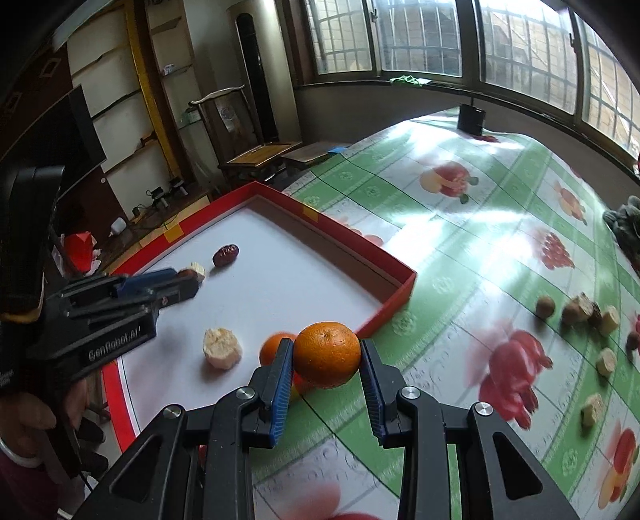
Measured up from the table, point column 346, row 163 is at 2.8 cm.
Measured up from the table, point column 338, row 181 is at 1.6 cm.
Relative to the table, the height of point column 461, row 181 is 2.0 cm.
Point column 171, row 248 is 1.9 cm above the table.
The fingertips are 5.1 cm off the table.
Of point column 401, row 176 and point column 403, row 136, point column 403, row 136 is higher.
